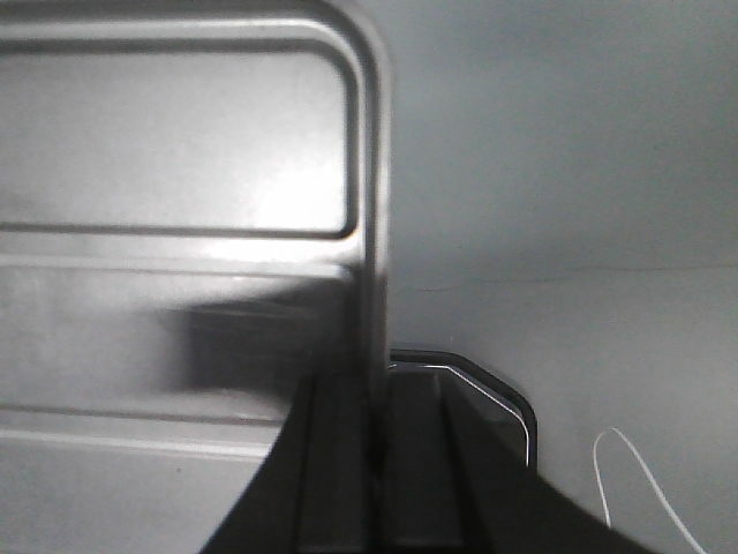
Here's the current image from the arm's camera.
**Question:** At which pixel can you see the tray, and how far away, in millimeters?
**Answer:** (x=174, y=151), 130 mm

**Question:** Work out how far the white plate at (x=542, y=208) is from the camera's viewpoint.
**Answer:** No white plate in view, so I can't say.

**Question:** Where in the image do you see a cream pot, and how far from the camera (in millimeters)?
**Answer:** This image doesn't seem to have a cream pot in it.

